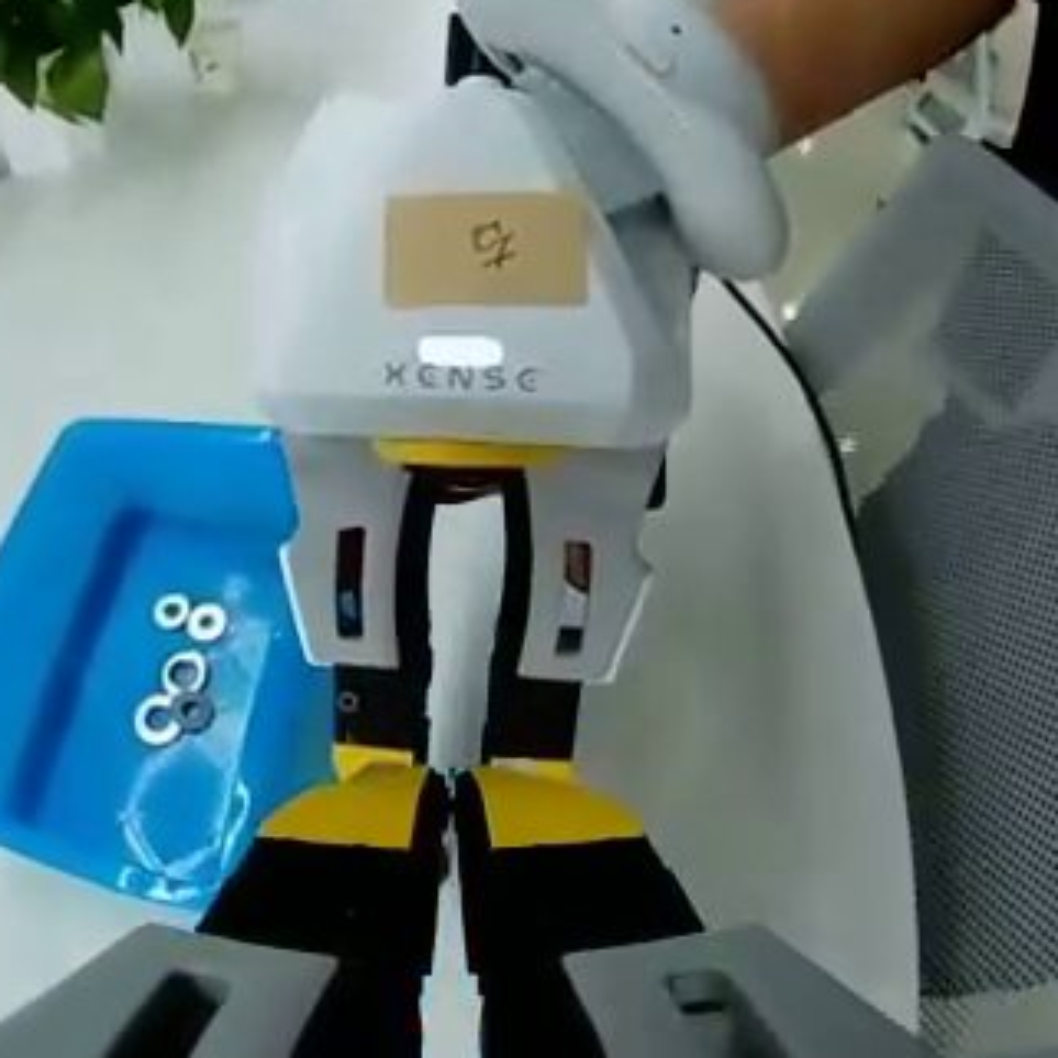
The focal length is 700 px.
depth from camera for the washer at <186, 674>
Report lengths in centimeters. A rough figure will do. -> 24
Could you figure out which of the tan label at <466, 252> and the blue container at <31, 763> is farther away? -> blue container
